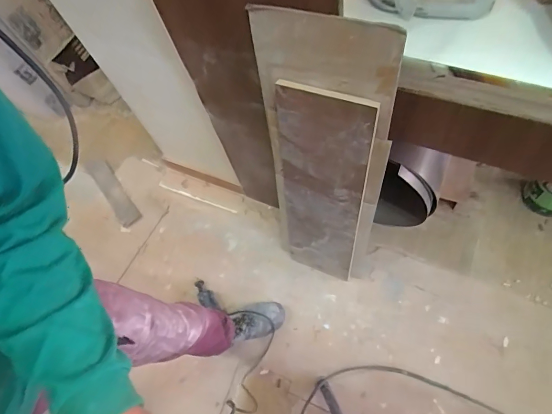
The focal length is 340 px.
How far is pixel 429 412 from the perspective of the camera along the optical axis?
3.298ft

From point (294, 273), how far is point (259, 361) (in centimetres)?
32.5

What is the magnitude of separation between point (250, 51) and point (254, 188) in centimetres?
70.6

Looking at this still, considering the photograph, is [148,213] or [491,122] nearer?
[491,122]

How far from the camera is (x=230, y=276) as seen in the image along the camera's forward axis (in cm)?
134.2

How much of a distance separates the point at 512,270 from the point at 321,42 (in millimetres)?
1100

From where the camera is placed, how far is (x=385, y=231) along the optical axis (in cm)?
130.4

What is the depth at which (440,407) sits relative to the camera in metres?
1.002

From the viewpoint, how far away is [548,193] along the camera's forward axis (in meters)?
1.153

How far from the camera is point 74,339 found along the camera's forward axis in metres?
0.311

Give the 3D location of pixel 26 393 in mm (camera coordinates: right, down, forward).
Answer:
(-273, 206, 404)

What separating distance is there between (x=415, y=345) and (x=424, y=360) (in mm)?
52

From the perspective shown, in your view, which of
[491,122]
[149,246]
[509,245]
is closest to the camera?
[491,122]

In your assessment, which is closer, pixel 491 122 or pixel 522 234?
pixel 491 122

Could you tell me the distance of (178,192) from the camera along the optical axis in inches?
62.79

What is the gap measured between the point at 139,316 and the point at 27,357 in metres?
0.307

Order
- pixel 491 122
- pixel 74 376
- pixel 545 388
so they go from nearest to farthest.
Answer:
pixel 74 376
pixel 491 122
pixel 545 388

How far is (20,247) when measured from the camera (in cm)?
32.0

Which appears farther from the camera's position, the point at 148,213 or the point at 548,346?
the point at 148,213

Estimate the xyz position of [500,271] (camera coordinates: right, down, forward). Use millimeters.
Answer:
(826, 237, 1193)

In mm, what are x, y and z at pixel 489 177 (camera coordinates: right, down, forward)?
(930, -128, 1417)

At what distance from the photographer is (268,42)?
0.692 metres

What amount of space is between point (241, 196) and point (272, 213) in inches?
6.89
